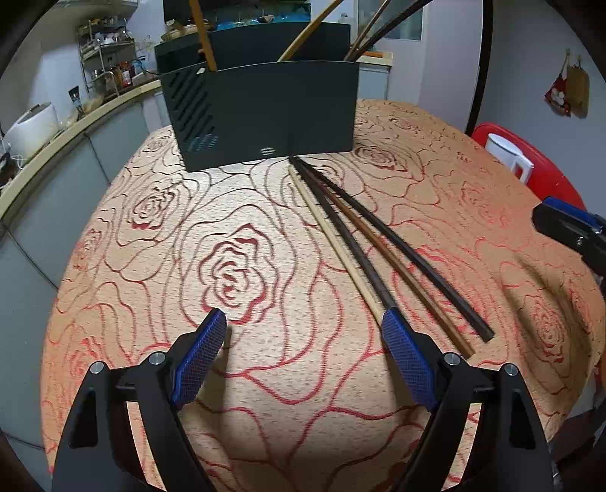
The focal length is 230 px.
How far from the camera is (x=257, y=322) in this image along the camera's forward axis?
0.128 metres

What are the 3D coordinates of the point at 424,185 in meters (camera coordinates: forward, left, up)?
(0.218, -0.130, 0.070)

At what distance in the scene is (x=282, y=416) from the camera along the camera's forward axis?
0.094 m

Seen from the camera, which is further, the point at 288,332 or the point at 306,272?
the point at 306,272

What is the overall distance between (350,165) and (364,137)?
96mm

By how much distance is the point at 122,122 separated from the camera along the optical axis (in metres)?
0.627

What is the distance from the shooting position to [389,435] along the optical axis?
0.274 feet

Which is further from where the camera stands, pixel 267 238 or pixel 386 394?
pixel 267 238

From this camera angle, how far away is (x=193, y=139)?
0.217 meters

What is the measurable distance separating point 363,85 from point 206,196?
1061 mm

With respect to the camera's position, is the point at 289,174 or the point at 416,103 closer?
the point at 289,174

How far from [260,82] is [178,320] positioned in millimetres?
219

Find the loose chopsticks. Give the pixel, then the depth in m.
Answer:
[375, 240], 0.163 m

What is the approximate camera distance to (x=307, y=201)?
19.9 centimetres

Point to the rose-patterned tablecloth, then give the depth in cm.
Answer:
(150,265), 15.6 cm

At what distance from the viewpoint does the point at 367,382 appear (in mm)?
104

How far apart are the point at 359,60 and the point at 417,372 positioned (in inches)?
46.00

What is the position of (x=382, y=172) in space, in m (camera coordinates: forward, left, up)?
(0.232, -0.086, 0.085)

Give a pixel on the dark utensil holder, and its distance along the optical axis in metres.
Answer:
[265,116], 0.214 metres

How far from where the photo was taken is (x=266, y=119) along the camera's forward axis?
0.217 meters
